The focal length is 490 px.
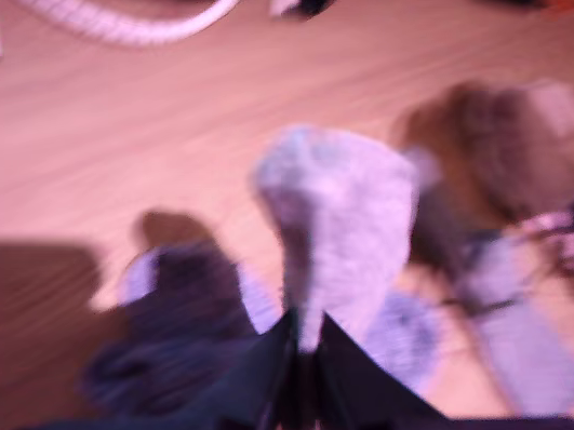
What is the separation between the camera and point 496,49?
1.711 ft

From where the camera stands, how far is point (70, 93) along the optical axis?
33.4cm

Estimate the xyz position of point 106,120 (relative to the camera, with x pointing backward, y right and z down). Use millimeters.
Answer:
(-335, -123, -65)

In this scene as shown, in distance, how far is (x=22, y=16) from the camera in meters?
0.343

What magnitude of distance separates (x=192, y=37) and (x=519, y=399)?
1.219 feet

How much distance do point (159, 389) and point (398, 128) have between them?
0.961 ft

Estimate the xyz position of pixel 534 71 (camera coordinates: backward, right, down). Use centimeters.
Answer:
(-52.9, 26.6, -15.4)

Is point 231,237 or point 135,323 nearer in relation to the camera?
point 135,323

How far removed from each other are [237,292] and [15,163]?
0.158 meters

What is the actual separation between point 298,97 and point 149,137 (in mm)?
129

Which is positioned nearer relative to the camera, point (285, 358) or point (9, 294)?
point (285, 358)

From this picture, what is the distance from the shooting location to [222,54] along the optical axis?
0.392 metres

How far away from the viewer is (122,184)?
322mm

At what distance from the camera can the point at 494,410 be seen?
0.353 metres

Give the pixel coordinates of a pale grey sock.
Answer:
[335,212]

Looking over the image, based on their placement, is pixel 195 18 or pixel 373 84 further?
pixel 373 84

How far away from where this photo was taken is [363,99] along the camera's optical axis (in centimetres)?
42.7

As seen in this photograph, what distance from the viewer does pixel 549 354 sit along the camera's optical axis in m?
0.389

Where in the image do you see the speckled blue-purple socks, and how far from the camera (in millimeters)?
(173, 320), 294 millimeters
